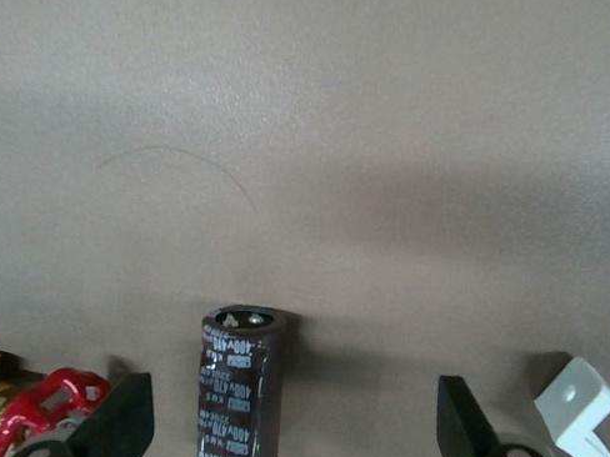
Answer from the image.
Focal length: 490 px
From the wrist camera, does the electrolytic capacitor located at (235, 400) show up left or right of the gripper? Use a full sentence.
The electrolytic capacitor located at (235, 400) is positioned to the gripper's left.
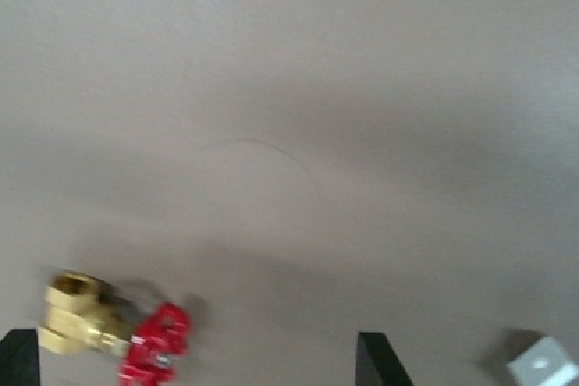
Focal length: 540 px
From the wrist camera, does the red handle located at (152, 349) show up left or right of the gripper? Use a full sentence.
The red handle located at (152, 349) is positioned to the gripper's left.
